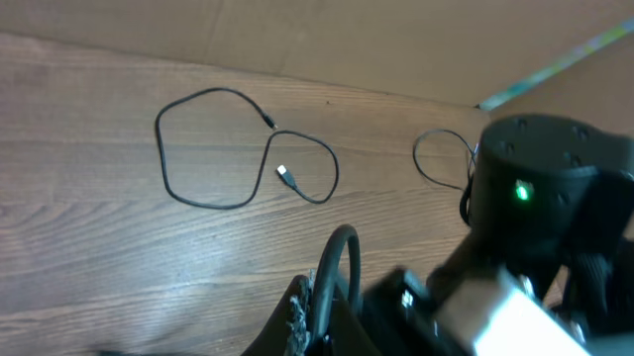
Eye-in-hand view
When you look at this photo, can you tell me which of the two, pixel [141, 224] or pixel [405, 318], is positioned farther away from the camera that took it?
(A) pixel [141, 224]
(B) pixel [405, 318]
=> A
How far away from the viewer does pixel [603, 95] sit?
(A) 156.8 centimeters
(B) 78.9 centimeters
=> B
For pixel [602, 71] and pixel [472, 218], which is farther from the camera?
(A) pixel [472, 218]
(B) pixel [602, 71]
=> B
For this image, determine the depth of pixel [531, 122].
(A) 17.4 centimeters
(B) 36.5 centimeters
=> A
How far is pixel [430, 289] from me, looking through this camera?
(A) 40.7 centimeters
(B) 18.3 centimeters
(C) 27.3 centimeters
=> B
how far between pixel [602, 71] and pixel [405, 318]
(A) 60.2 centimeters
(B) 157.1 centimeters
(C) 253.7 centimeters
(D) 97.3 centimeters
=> D
